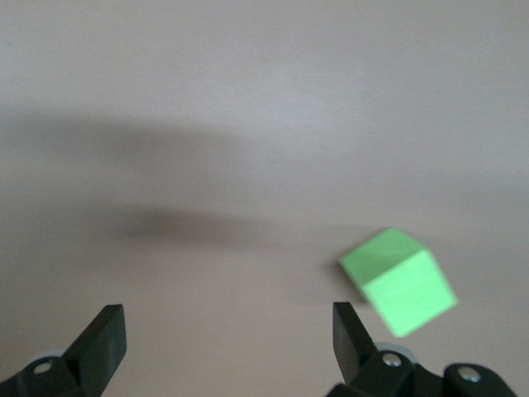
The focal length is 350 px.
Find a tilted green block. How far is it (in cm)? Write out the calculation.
Location: (402, 282)
Edge pixels: (372, 238), (426, 322)
Apparent size = √((426 - 372)² + (322 - 238)²) = 100 px
Physical size ≈ 8.3 cm
Depth = focal length · physical size / apparent size = 350 · 8.3 / 100 = 29.1 cm
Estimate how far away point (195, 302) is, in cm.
33.5
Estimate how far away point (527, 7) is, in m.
0.32
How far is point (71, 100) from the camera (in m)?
0.30
